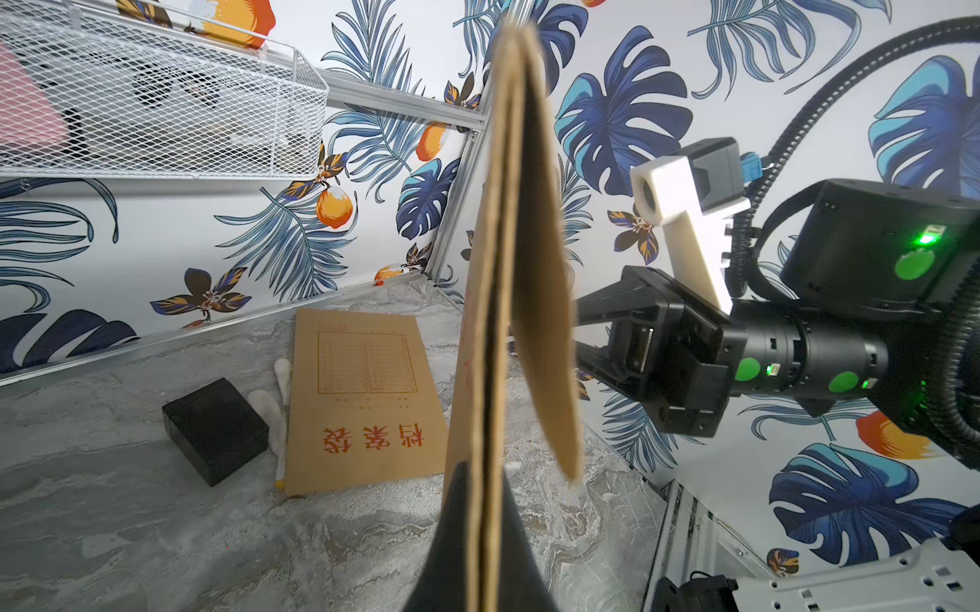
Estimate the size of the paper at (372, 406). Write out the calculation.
Actual span ≈ 23.5 cm
Edge pixels: (291, 401), (441, 412)
Span in the image = √((441 - 291)² + (412 - 401)²) = 150 px
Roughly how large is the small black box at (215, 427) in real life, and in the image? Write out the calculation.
Actual span ≈ 10.7 cm
Edge pixels: (189, 393), (244, 463)
Span in the image = √((244 - 189)² + (463 - 393)²) = 89 px
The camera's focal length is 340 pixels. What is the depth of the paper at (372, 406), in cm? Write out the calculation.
Depth = focal length · actual span / span in the image = 340 · 23.5 / 150 = 53.3 cm
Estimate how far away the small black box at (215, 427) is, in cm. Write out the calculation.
Depth = focal length · actual span / span in the image = 340 · 10.7 / 89 = 40.9 cm
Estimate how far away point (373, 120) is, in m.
0.613
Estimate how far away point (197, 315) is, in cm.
55.5
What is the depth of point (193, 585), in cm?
33.7
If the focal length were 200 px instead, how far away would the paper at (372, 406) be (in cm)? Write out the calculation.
Depth = focal length · actual span / span in the image = 200 · 23.5 / 150 = 31.3 cm
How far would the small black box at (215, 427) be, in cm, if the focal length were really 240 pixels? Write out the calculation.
Depth = focal length · actual span / span in the image = 240 · 10.7 / 89 = 28.9 cm
